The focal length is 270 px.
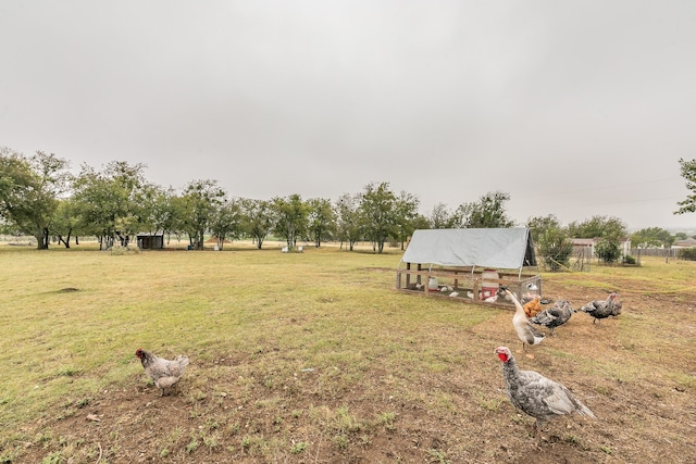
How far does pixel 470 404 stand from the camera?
152 inches

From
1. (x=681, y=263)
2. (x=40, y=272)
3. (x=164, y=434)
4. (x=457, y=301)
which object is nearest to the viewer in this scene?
(x=164, y=434)

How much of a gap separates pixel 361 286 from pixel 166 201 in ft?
141

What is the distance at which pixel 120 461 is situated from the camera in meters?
2.88

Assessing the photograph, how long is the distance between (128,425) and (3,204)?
156ft

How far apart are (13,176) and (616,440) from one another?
52696mm

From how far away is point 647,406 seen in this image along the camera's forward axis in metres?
3.87

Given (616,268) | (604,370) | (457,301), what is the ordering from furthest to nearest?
(616,268), (457,301), (604,370)

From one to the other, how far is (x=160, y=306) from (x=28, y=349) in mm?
3442

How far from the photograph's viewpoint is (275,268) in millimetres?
20375

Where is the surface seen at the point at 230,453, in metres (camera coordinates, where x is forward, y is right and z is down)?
(3.00, -1.30, 2.44)

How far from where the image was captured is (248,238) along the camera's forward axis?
179ft

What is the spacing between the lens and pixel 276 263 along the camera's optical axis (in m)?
24.8

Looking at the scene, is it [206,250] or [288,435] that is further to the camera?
[206,250]

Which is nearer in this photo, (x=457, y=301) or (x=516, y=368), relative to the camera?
(x=516, y=368)

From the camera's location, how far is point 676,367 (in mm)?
5074

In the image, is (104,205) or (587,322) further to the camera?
(104,205)

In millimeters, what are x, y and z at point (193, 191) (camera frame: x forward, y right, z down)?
(47406, -26923, -6990)

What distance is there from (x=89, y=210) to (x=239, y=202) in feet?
69.1

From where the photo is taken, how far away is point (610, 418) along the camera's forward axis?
3588mm

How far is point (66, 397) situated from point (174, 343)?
201 centimetres

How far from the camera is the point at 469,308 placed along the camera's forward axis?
30.9 feet

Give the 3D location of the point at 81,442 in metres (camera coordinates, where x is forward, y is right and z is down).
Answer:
(3.12, -3.05, 2.41)
